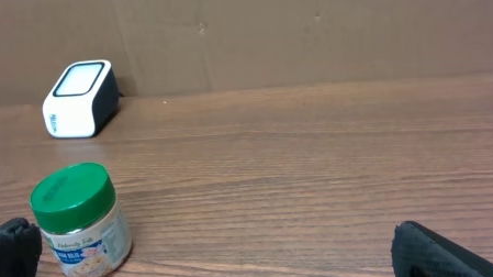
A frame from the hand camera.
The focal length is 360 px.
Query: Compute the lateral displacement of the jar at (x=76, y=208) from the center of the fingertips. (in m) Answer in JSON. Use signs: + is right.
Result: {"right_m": -0.116}
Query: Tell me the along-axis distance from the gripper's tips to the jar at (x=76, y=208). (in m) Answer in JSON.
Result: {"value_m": 0.148}
